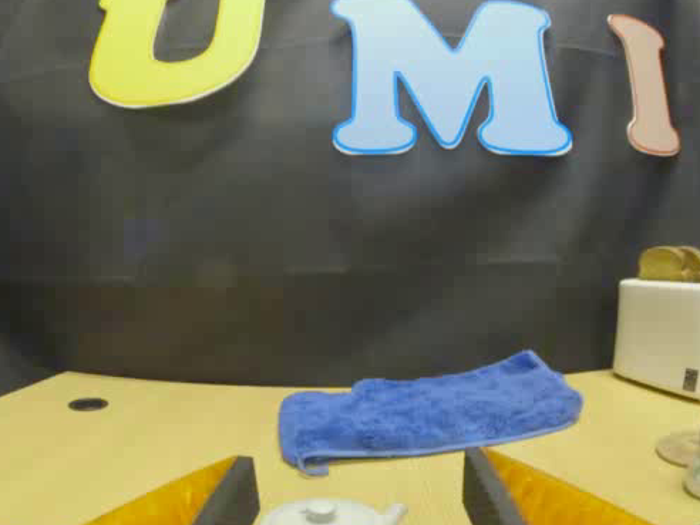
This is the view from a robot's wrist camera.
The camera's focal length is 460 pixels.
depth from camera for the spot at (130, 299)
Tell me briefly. From where the picture was taken, the spot at (130, 299) is about 56.2 centimeters away.
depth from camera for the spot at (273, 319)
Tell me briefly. From where the picture was taken, the spot at (273, 319) is about 56.6 centimeters away.
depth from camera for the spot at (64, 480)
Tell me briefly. From where the picture was taken, the spot at (64, 480) is about 24.0 centimeters away.
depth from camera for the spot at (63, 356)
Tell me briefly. From where the picture was taken, the spot at (63, 356) is about 56.6 centimeters away.
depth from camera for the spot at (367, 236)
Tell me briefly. From where the picture was taken, the spot at (367, 236) is about 55.9 centimeters away.
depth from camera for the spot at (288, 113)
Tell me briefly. From where the picture was taken, the spot at (288, 113) is about 52.7 centimeters away.
